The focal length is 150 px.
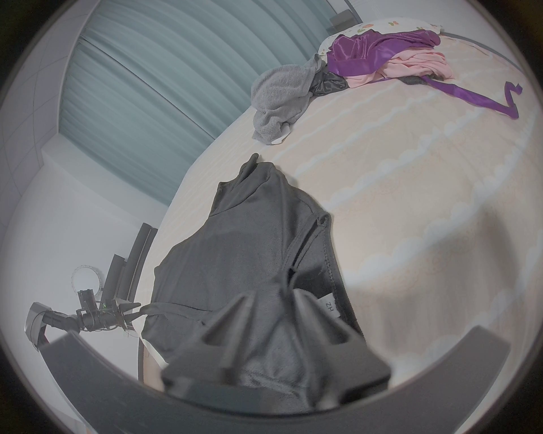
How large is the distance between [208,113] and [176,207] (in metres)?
1.081

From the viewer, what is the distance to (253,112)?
2.302 feet

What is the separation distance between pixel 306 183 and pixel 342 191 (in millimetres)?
51

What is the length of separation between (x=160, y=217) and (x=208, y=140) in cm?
163.4

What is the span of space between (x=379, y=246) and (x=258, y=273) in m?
0.123

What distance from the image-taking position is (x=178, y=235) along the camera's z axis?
1.504 ft

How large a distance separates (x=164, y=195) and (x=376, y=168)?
109.01 inches

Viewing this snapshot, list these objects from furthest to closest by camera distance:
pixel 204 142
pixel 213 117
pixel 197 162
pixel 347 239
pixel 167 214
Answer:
pixel 204 142 → pixel 213 117 → pixel 197 162 → pixel 167 214 → pixel 347 239

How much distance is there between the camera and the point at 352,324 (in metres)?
0.081

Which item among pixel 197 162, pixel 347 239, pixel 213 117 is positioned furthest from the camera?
pixel 213 117

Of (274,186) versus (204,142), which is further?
(204,142)

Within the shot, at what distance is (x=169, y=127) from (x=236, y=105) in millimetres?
795

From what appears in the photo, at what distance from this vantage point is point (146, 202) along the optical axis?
1999mm

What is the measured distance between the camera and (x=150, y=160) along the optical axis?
5.080 feet

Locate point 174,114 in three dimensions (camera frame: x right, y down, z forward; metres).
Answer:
(-1.001, -1.066, 1.157)

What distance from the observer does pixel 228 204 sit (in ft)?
0.894

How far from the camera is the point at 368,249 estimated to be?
103 mm

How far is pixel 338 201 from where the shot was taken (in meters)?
0.142

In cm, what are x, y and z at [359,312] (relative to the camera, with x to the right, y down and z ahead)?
(6.5, 7.0, 8.5)

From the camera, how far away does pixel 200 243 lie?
0.287 meters

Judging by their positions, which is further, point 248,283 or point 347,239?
point 248,283

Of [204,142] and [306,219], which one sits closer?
[306,219]

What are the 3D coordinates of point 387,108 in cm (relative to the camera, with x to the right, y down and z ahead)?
(17.1, -15.8, 14.8)
